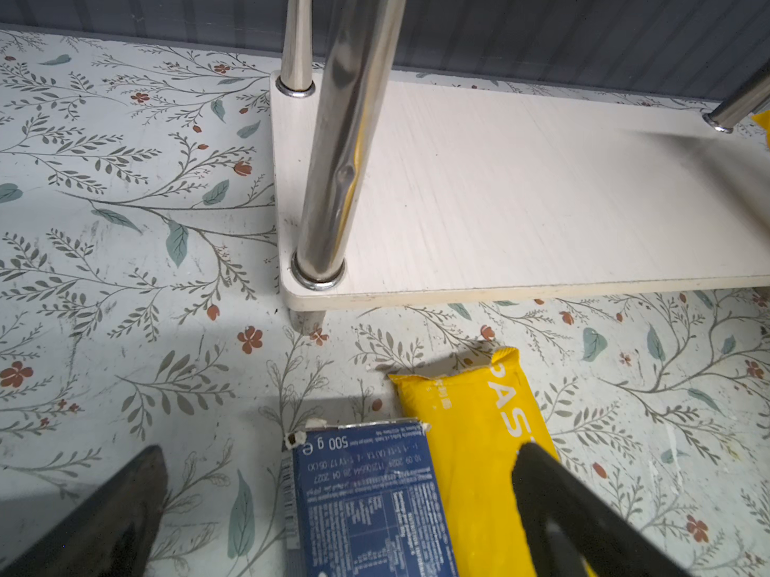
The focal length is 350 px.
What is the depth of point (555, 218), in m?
0.25
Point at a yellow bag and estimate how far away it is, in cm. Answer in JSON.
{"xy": [475, 437], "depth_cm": 19.7}
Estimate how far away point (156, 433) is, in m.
0.20
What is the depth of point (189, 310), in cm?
23.5
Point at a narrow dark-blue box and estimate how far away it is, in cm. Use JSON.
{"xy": [370, 504], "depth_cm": 16.6}
